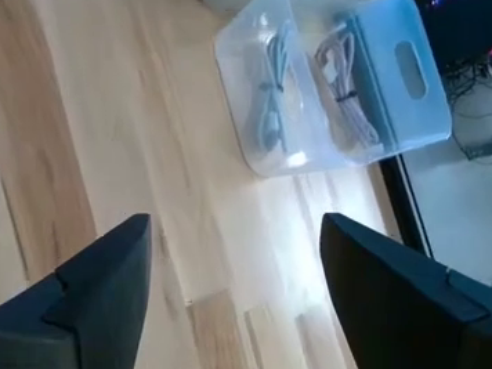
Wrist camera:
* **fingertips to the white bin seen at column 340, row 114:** 0.333 m
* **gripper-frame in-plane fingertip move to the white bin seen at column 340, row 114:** 0.118 m to the right and 0.056 m down
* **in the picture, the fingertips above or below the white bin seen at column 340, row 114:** below
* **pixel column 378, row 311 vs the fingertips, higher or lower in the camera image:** lower
